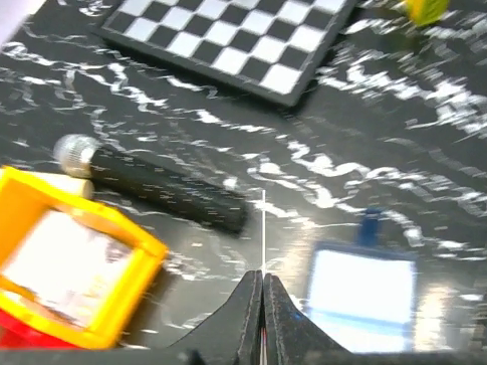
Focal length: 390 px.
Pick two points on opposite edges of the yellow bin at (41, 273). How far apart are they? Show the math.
Actual size: about 12.3 cm
Opposite edges: (14, 321), (85, 199)
Apparent size = sqrt((85 - 14)^2 + (321 - 199)^2) = 141 px
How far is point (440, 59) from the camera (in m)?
0.497
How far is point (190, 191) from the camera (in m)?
0.419
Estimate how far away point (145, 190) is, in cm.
43.1
